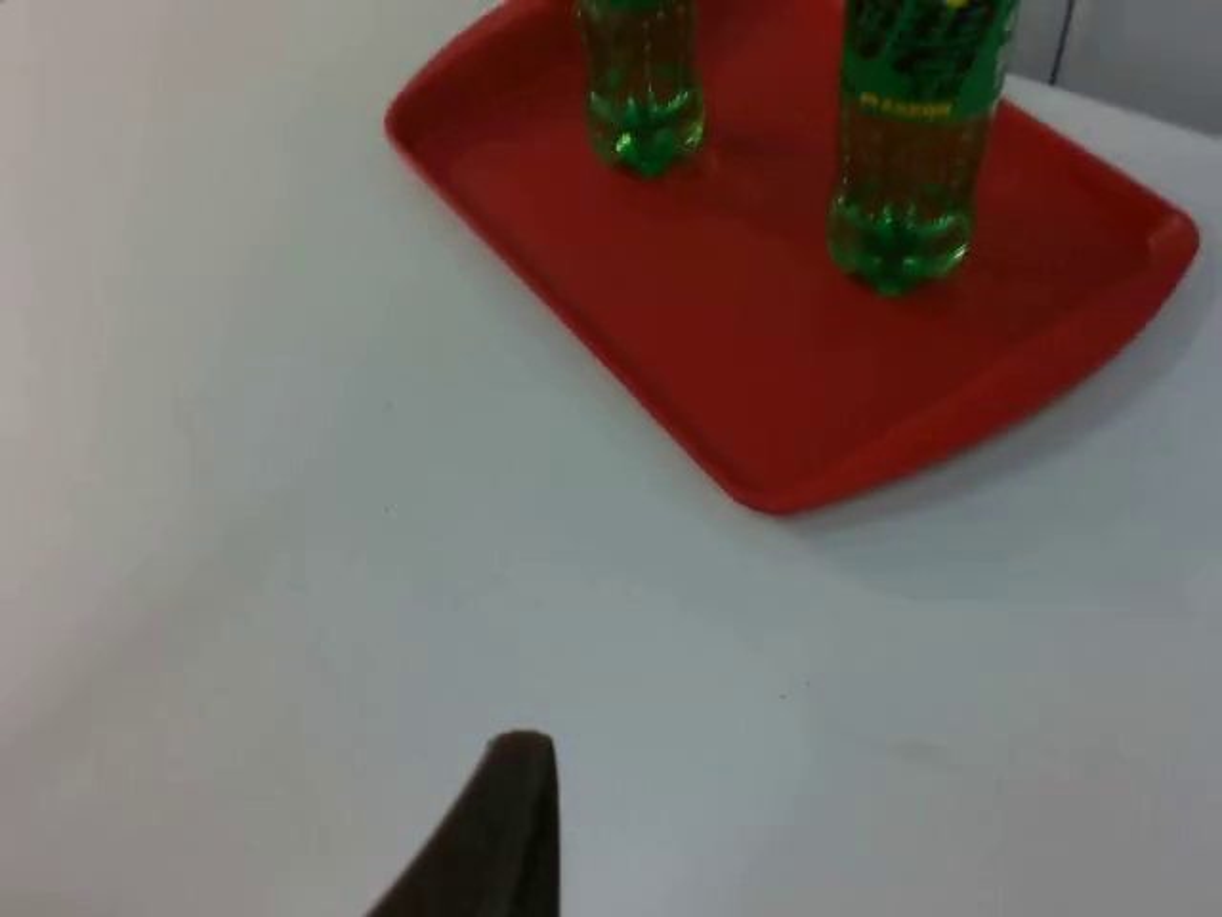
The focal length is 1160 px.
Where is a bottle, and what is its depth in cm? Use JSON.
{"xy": [923, 71], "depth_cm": 43.9}
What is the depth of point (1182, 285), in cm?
52.3
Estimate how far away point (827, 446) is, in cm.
48.6
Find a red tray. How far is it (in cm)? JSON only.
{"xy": [808, 390], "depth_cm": 50.5}
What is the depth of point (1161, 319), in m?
0.51
